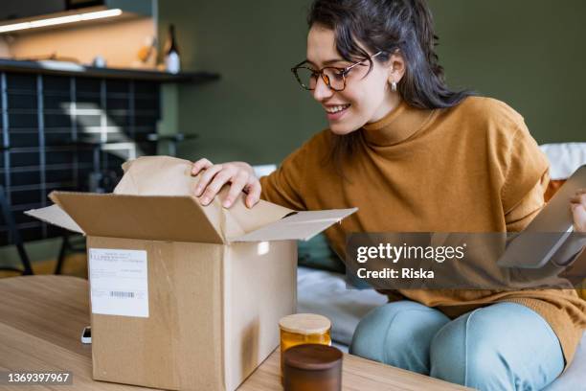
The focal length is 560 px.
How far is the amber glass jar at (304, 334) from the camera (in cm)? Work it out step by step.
Opposite edges: (281, 319), (280, 370)
Actual size ≈ 6.9 cm
Apparent size = √((281 - 280)² + (370 - 319)²) = 51 px
Distance from the camera = focal length · actual size / apparent size = 560 · 6.9 / 51 = 75.8 cm
